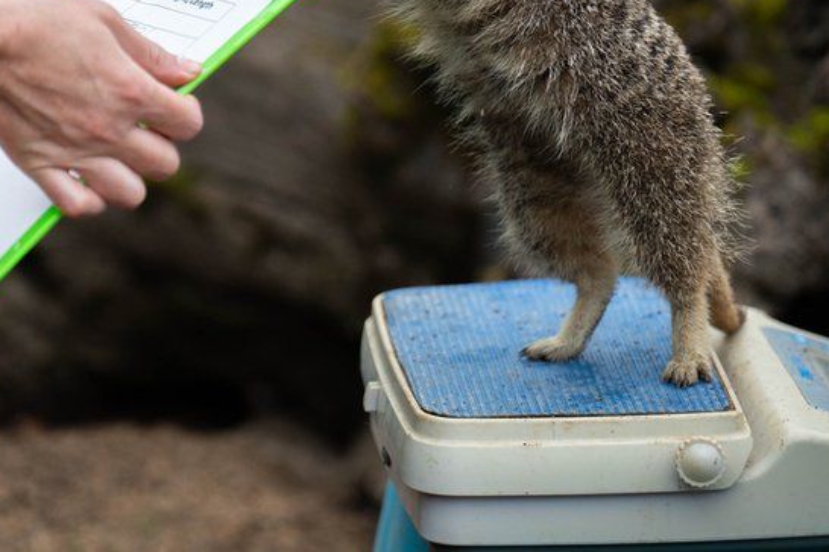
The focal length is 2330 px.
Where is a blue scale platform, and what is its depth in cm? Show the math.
Location: (513, 384)
Endpoints: (389, 335), (723, 387)
Size in pixels = √((723 − 389)² + (387 − 335)²) = 338 px
Actual size ≈ 16.3 cm
Distance from the camera = focal length × actual size ÷ size in pixels = 2330 × 16.3 ÷ 338 = 112.4 cm
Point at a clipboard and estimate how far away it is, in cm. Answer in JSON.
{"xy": [210, 65], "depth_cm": 97.7}
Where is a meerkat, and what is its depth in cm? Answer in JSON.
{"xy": [518, 29], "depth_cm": 109.6}
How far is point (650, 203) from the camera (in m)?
1.09
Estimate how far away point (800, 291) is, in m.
1.41
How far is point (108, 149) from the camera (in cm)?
96.6
